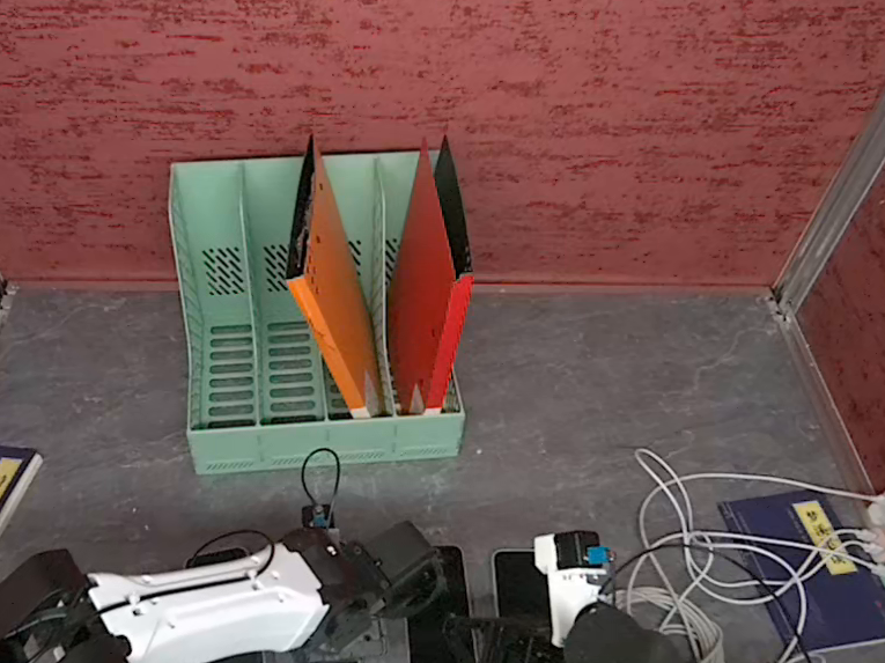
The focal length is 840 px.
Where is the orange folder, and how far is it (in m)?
(322, 278), 0.858 m
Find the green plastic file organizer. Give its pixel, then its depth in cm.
(260, 392), 111.3 cm
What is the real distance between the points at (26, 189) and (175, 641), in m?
0.827
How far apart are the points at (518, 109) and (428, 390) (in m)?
0.373
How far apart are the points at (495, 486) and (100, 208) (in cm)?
65.7
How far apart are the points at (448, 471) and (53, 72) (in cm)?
67.8
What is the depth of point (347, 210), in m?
1.059
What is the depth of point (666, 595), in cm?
92.2
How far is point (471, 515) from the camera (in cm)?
100.7
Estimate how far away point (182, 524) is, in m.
0.993
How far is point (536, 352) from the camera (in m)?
1.164
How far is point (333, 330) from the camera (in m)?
0.873
